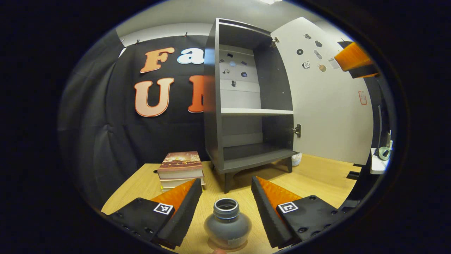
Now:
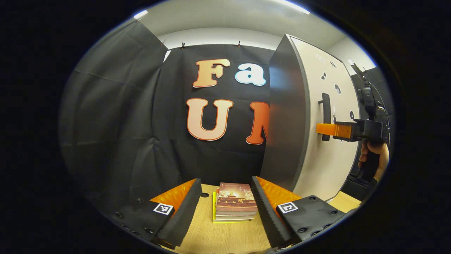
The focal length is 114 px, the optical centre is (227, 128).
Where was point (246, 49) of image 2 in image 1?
[191, 37]
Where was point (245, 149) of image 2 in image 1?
[188, 118]
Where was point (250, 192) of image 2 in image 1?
[197, 156]
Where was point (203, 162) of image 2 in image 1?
[152, 140]
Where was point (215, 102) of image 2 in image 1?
[158, 81]
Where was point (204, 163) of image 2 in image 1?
[154, 140]
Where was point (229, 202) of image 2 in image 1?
[172, 164]
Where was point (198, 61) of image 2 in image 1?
[147, 52]
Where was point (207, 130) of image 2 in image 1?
[152, 106]
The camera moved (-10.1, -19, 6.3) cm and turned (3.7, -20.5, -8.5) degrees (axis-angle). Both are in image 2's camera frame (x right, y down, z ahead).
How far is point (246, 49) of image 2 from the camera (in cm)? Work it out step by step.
In image 1: (191, 37)
Lens distortion: too large to triangulate
Depth: about 78.3 cm
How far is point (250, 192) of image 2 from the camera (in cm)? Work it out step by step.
In image 1: (197, 156)
Lens distortion: too large to triangulate
Depth: about 50.1 cm
